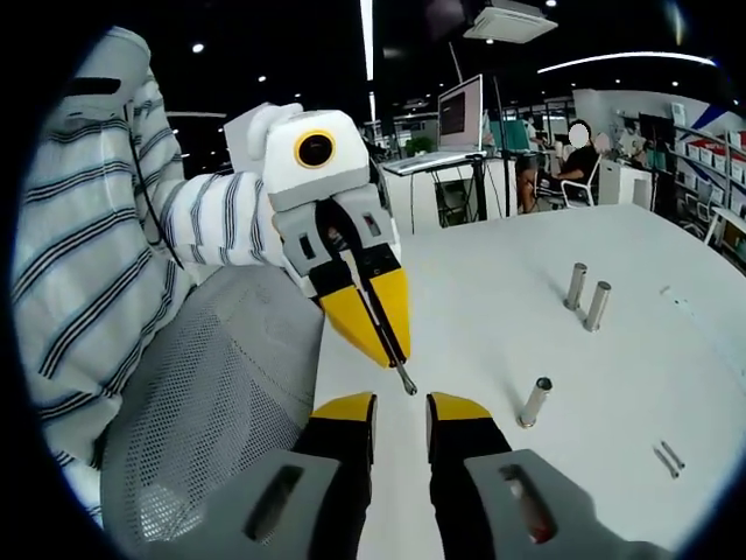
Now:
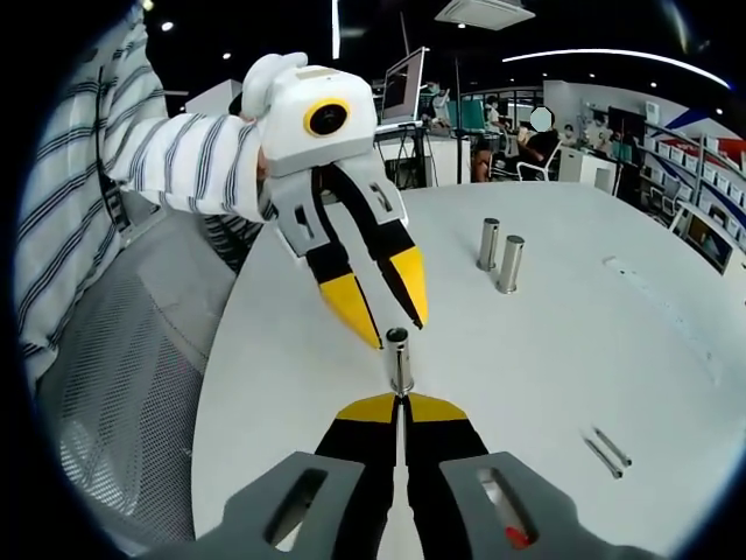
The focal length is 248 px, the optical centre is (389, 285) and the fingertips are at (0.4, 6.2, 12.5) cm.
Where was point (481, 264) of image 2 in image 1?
[569, 304]
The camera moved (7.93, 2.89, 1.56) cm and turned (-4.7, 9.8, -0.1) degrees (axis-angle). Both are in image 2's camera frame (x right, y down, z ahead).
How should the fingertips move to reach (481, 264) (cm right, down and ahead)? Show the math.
Same point in image 1: (569, 304)
Lens distortion: too large to triangulate
Depth by eye ~ 30.2 cm
Right of the camera ~ 11.9 cm
Down from the camera ~ -2.8 cm
From the fingertips = (right, down, depth) - fingertips = (11.9, -2.8, 30.2) - (0.4, 6.2, 12.5) = (11.5, -9.0, 17.7) cm
Between the fingers? no
